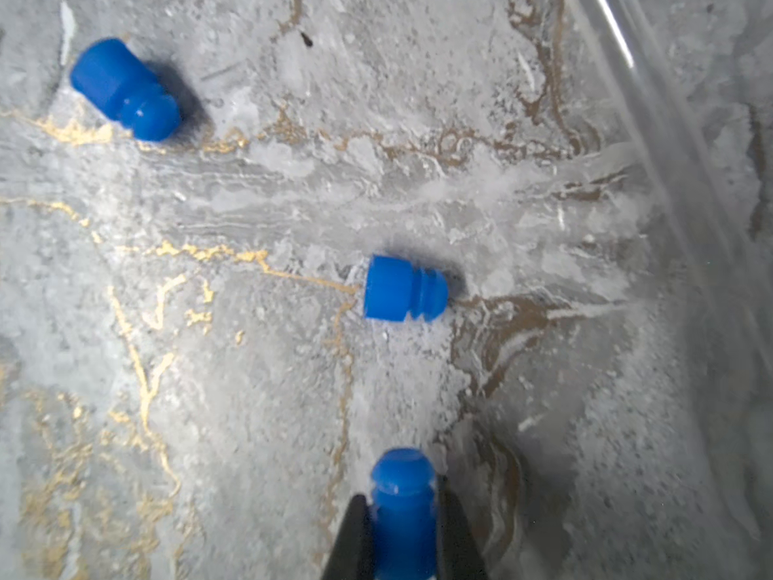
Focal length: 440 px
What advance is still needed to bring the fingertips level with the blue stopper located at x=114, y=79 (cm)? Tell me briefly. 4.8 cm more.
You're looking through the wrist camera. How would you move to aim straight at the blue stopper located at x=114, y=79 (cm)? Answer in a sentence. Jog 7.2 cm to the left and 8.0 cm up.
